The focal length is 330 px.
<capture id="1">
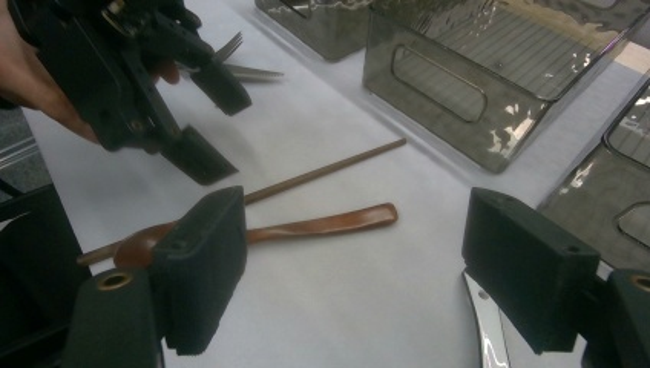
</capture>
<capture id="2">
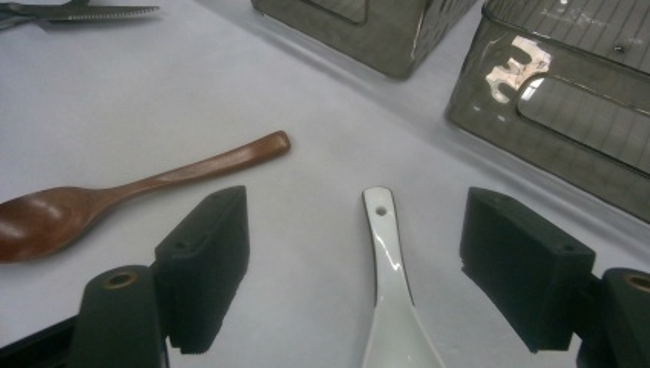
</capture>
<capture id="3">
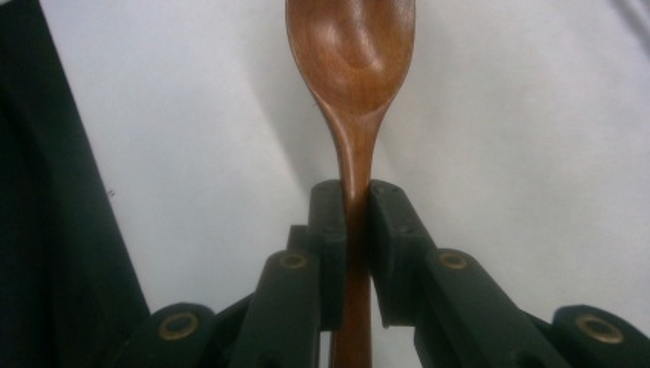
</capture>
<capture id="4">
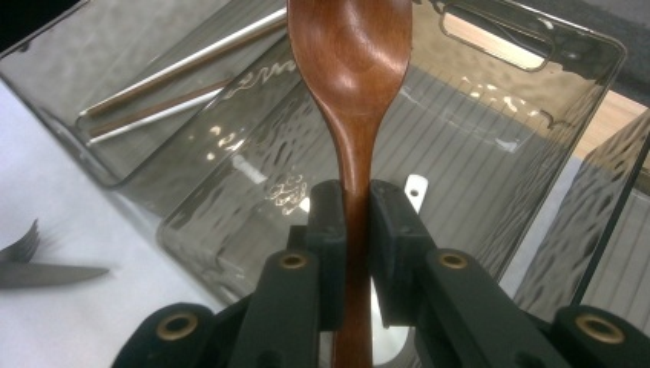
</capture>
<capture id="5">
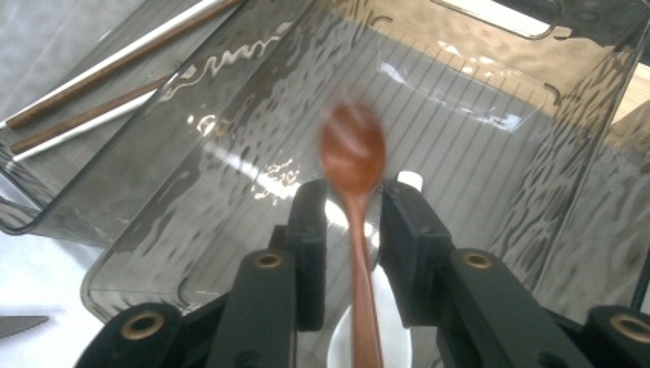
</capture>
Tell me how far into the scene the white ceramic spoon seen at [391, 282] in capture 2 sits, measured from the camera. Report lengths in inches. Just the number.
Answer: 6.5
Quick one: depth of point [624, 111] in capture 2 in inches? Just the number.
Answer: 5.7
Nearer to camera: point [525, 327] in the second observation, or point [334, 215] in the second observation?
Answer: point [525, 327] in the second observation
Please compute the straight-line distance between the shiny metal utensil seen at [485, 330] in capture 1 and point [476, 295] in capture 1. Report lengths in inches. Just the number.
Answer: 0.8
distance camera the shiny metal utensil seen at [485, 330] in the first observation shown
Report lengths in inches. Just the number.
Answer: 7.3
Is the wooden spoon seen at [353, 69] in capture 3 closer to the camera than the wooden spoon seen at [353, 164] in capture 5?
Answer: yep
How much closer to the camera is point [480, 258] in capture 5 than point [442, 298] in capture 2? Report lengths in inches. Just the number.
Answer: 3.8
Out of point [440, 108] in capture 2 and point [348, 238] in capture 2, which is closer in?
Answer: point [348, 238] in capture 2
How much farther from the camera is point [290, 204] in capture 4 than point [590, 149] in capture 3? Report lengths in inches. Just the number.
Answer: 4.4
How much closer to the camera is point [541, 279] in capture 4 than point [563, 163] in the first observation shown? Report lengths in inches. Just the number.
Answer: 2.9
